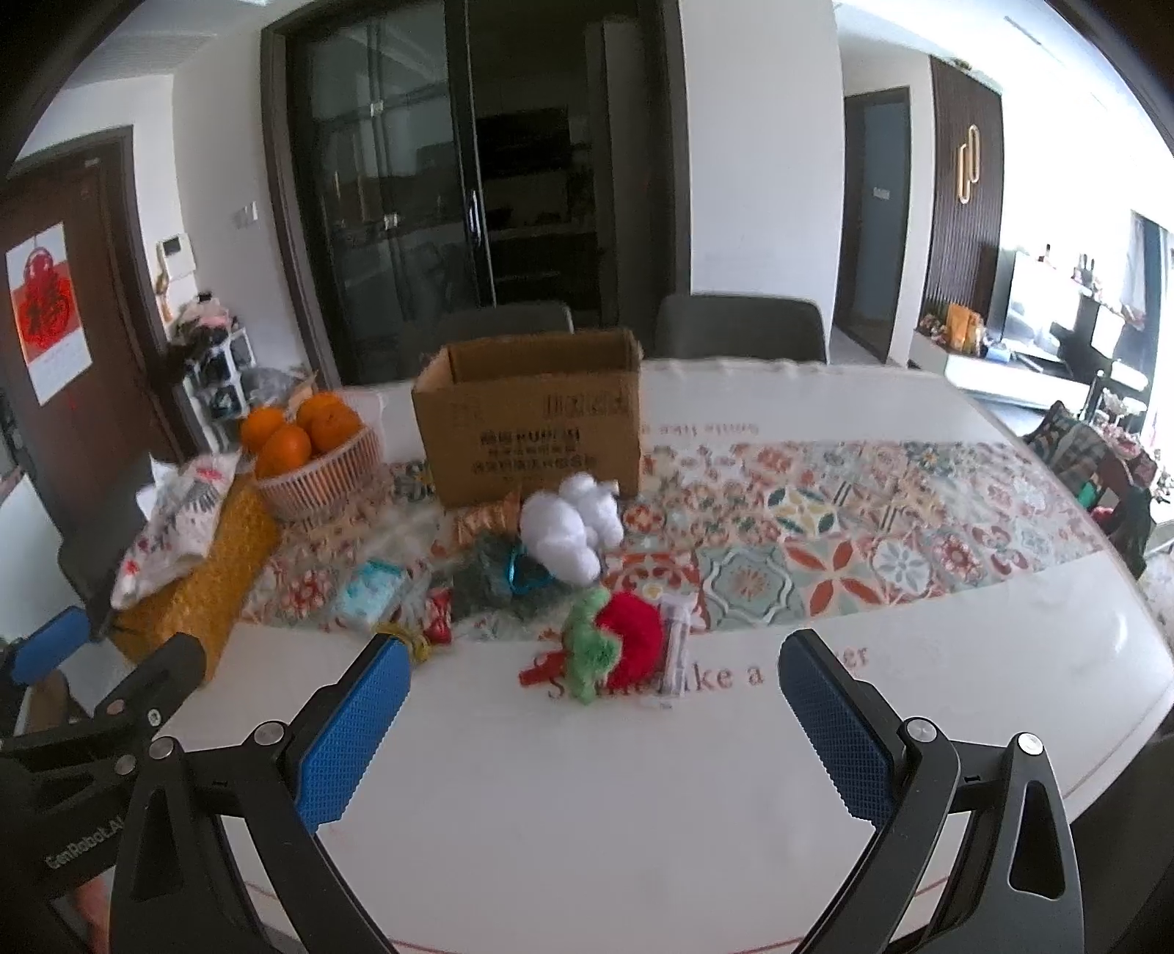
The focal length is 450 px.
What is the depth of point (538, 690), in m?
0.336
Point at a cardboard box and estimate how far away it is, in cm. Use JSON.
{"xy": [523, 412], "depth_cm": 43.3}
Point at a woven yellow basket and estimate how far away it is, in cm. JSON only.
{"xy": [238, 544], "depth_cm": 40.8}
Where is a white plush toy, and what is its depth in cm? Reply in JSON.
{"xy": [569, 525], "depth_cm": 38.3}
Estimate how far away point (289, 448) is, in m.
0.461
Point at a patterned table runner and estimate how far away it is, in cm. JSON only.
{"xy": [772, 534], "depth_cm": 45.3}
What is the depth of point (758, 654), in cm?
34.6
